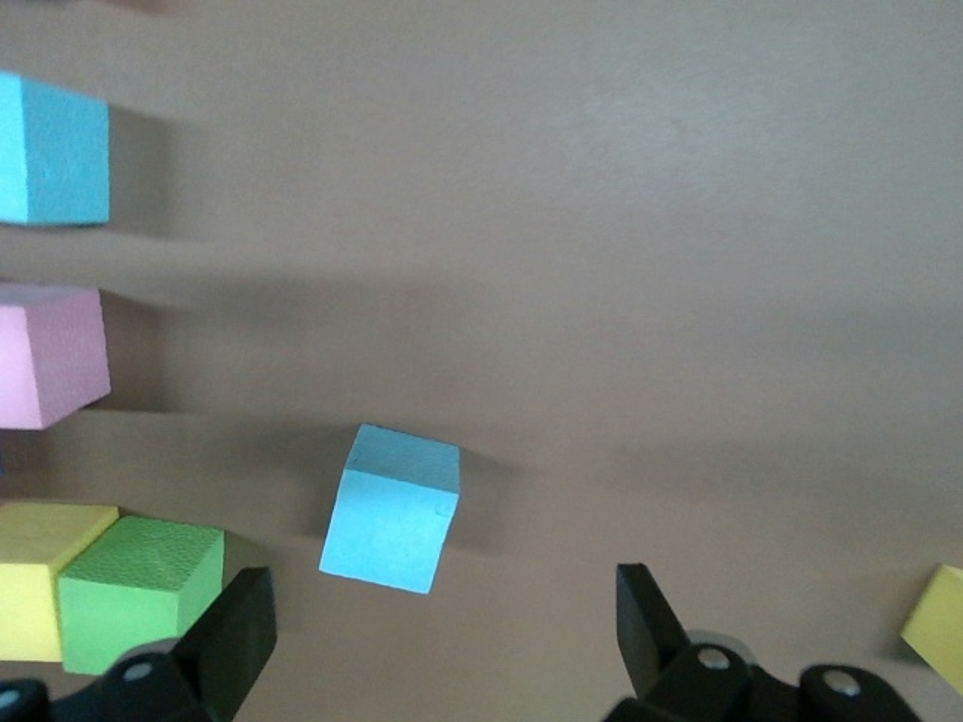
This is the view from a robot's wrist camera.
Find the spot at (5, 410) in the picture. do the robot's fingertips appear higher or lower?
Lower.
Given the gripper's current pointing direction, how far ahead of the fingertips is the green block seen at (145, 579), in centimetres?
13.5 centimetres.
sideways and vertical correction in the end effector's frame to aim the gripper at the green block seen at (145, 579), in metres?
0.167 metres to the left, 0.071 metres down.
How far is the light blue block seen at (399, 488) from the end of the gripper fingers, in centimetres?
13.3 centimetres.
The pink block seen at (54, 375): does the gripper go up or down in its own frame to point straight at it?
Up.
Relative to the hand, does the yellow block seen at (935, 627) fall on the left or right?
Right.
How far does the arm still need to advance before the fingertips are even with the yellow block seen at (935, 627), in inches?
7.6 inches.
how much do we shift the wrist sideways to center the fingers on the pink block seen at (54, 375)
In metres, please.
0.197 metres to the left.
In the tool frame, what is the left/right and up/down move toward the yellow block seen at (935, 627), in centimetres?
30.3 centimetres to the right, 13.5 centimetres down.
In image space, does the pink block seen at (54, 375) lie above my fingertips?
Yes.
